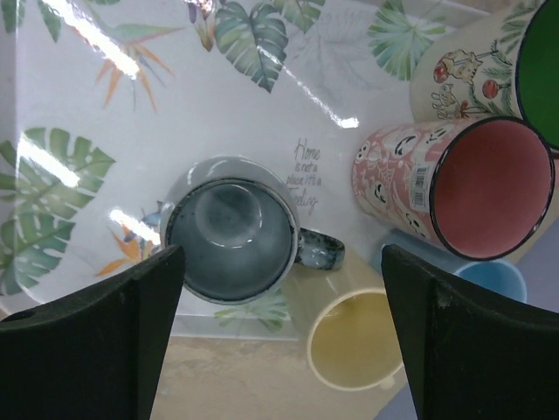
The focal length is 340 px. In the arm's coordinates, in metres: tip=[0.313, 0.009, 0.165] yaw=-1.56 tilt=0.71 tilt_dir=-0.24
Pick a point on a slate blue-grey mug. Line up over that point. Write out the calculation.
Slate blue-grey mug: at (230, 212)
Where the gripper would land: (250, 200)
Gap right in the picture: about -0.016 m
Gap up in the picture: about -0.010 m
Picture right, in the arm's axes = (cos(yaw), sin(yaw)) = (cos(-1.56), sin(-1.56)) = (0.011, -1.000)
Picture up, in the arm's axes = (-sin(yaw), cos(yaw)) = (1.000, 0.011)
Move = gap right * picture right + gap up * picture up = -0.016 * (0.011, -1.000) + (-0.010) * (1.000, 0.011) = (-0.010, 0.016) m
Target = tip + move = (0.313, 0.009) + (-0.010, 0.016) = (0.303, 0.025) m
Length of the move = sqrt((-0.010)^2 + 0.016^2) = 0.019 m
Lined up already (within 0.02 m)? 0.019 < 0.02, so yes
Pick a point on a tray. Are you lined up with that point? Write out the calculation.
Tray: at (131, 91)
Where the gripper would land: (250, 200)
Gap right in the picture: about -0.086 m
Gap up in the picture: about 0.085 m
Picture right, in the arm's axes = (cos(yaw), sin(yaw)) = (cos(-1.56), sin(-1.56)) = (0.011, -1.000)
Picture up, in the arm's axes = (-sin(yaw), cos(yaw)) = (1.000, 0.011)
Move = gap right * picture right + gap up * picture up = -0.086 * (0.011, -1.000) + 0.085 * (1.000, 0.011) = (0.084, 0.087) m
Target = tip + move = (0.313, 0.009) + (0.084, 0.087) = (0.397, 0.096) m
Length of the move = sqrt(0.084^2 + 0.087^2) = 0.121 m
Lined up (within 0.02 m)? 0.121 >= 0.02, so no
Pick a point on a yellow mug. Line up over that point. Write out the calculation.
Yellow mug: at (362, 359)
Where the gripper would land: (250, 200)
Gap right in the picture: about 0.078 m
Gap up in the picture: about -0.120 m
Picture right, in the arm's axes = (cos(yaw), sin(yaw)) = (cos(-1.56), sin(-1.56)) = (0.011, -1.000)
Picture up, in the arm's axes = (-sin(yaw), cos(yaw)) = (1.000, 0.011)
Move = gap right * picture right + gap up * picture up = 0.078 * (0.011, -1.000) + (-0.120) * (1.000, 0.011) = (-0.119, -0.079) m
Target = tip + move = (0.313, 0.009) + (-0.119, -0.079) = (0.194, -0.070) m
Length of the move = sqrt((-0.119)^2 + (-0.079)^2) = 0.143 m
Lined up already (within 0.02 m)? 0.143 >= 0.02, so no
